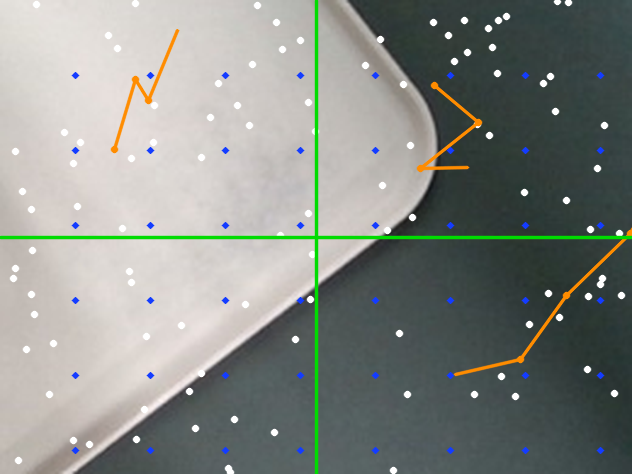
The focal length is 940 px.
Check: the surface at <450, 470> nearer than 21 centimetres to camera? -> no
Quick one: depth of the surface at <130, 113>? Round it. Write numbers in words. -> thirty-six centimetres
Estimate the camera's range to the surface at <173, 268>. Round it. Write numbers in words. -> thirty-seven centimetres
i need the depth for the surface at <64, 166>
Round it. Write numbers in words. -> thirty-six centimetres
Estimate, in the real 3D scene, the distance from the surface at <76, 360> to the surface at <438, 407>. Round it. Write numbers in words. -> fifteen centimetres
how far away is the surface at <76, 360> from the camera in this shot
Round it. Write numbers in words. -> thirty-seven centimetres
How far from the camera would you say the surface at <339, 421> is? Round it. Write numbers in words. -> thirty-eight centimetres
